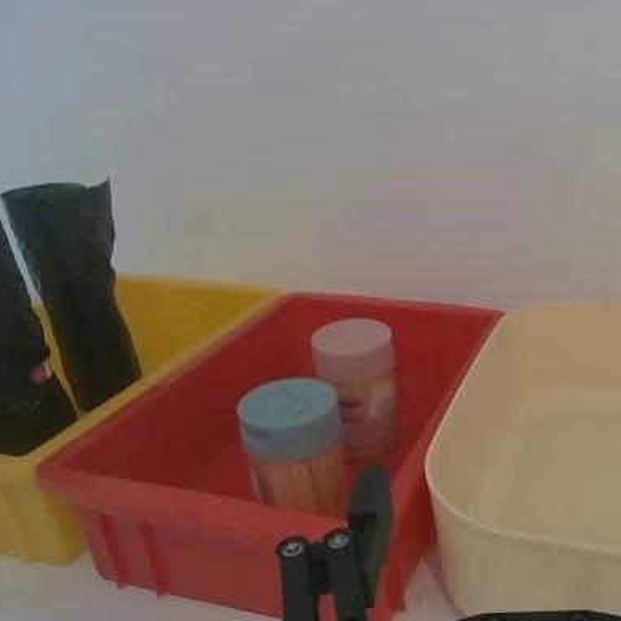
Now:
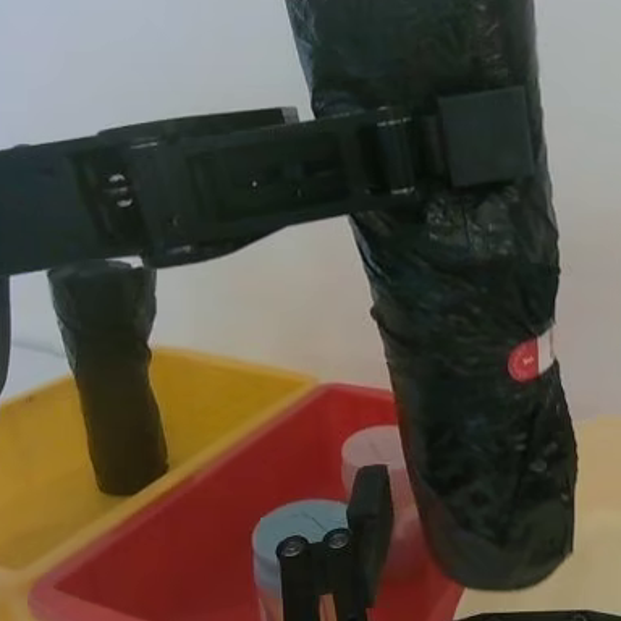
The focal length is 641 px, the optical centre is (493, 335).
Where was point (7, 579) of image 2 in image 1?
[12, 465]
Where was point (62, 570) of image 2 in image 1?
[62, 454]
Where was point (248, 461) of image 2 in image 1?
[222, 361]
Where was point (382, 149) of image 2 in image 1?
moved
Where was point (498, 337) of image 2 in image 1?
moved
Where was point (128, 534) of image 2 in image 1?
[119, 424]
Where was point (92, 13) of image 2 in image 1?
out of view
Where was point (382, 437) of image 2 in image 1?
[347, 326]
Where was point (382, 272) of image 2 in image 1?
moved
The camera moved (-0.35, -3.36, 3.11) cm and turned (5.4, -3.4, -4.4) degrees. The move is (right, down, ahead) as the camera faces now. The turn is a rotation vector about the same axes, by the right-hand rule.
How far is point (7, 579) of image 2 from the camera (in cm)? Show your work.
Same point in image 1: (12, 465)
Lens distortion: too large to triangulate
Depth by eye ~ 27.7 cm
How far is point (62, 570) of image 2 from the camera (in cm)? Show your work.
Same point in image 1: (62, 454)
Lens distortion: too large to triangulate
Depth by eye ~ 28.4 cm
